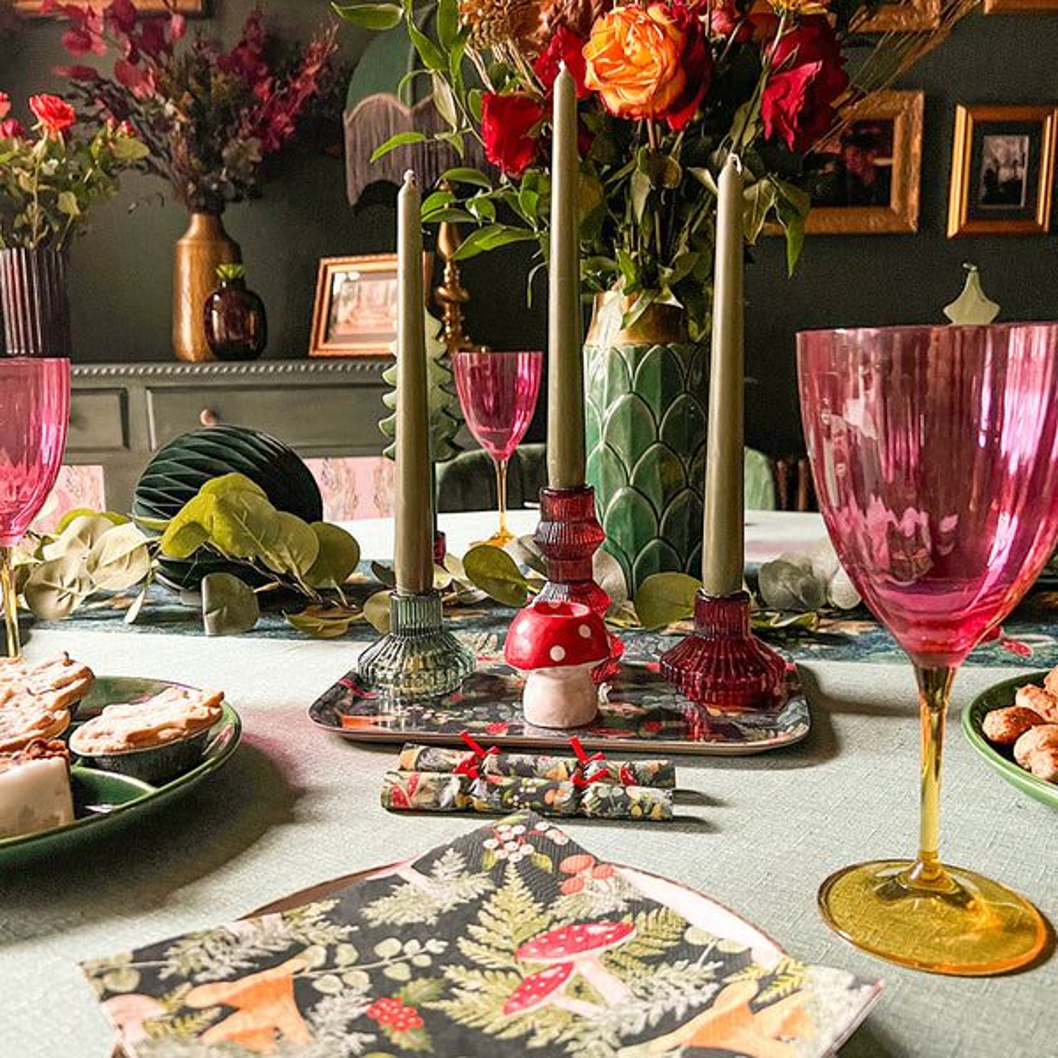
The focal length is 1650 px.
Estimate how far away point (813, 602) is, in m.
1.04
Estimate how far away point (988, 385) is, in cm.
59.8
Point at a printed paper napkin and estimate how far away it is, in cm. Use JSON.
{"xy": [485, 968], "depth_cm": 58.8}
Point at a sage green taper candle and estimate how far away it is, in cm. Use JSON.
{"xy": [727, 399], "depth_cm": 82.4}
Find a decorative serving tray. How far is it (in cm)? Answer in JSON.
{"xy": [612, 730], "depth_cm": 80.7}
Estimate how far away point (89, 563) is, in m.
1.04
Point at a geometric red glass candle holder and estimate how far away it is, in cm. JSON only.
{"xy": [573, 558], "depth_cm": 85.4}
